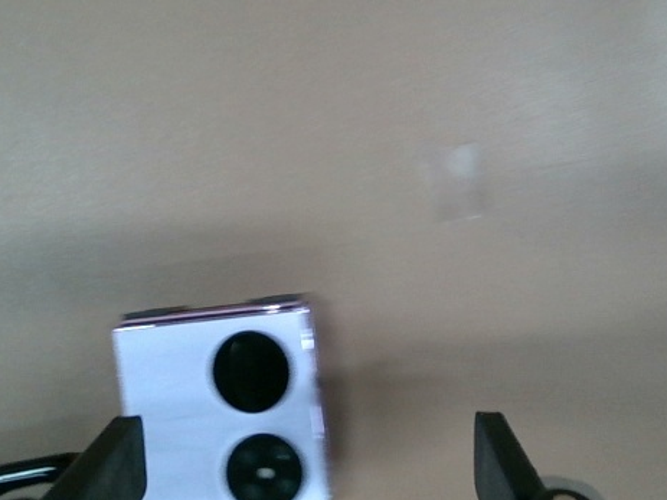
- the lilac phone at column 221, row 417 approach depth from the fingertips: 5 cm
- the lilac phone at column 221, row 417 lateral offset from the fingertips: left: 4 cm
